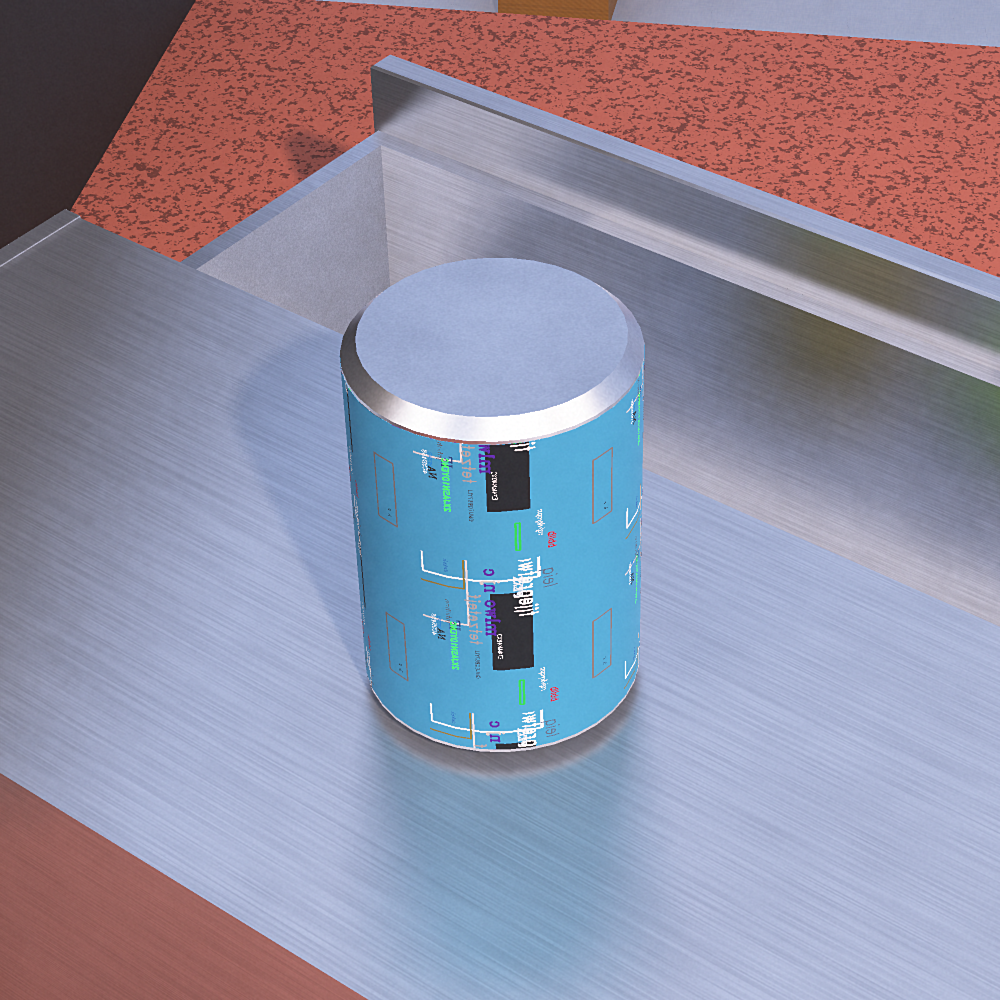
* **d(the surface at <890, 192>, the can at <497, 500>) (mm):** 614
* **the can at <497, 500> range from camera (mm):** 565
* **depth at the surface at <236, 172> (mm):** 1160
